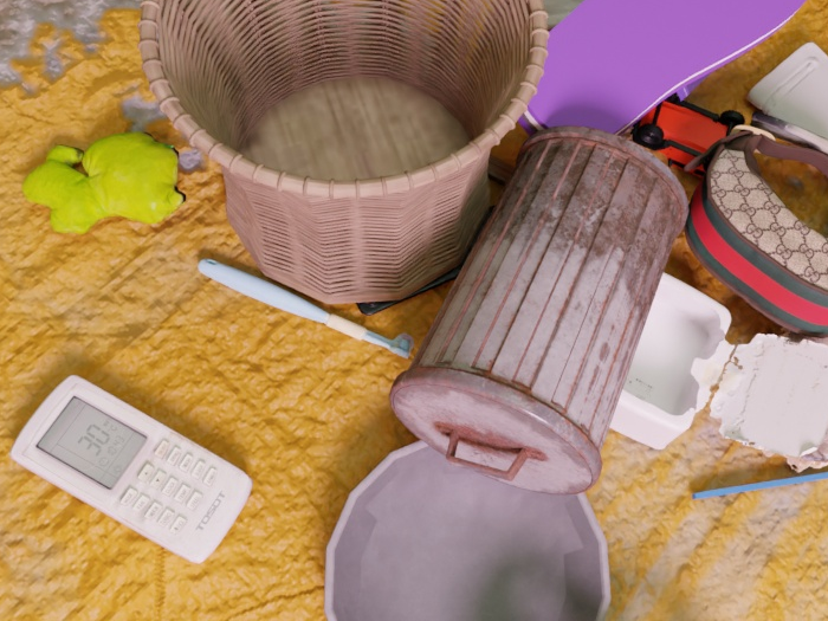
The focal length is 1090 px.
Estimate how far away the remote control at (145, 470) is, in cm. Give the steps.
Opposite edges: (33, 413), (231, 526)
True size across the view ≈ 14.0 cm
Size in the image = √((231 - 33)² + (526 - 413)²) = 228 px
Distance = focal length × true size / size in the image = 1090 × 14.0 / 228 = 66.9 cm
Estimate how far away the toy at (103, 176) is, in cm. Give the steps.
Opposite edges: (23, 192), (178, 172)
True size across the view ≈ 10.5 cm
Size in the image = √((178 - 23)² + (192 - 172)²) = 156 px
Distance = focal length × true size / size in the image = 1090 × 10.5 / 156 = 73.4 cm
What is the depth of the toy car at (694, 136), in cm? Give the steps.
Opposite edges: (630, 133), (745, 119)
True size across the view ≈ 9.1 cm
Size in the image = √((745 - 630)² + (133 - 119)²) = 116 px
Distance = focal length × true size / size in the image = 1090 × 9.1 / 116 = 85.5 cm
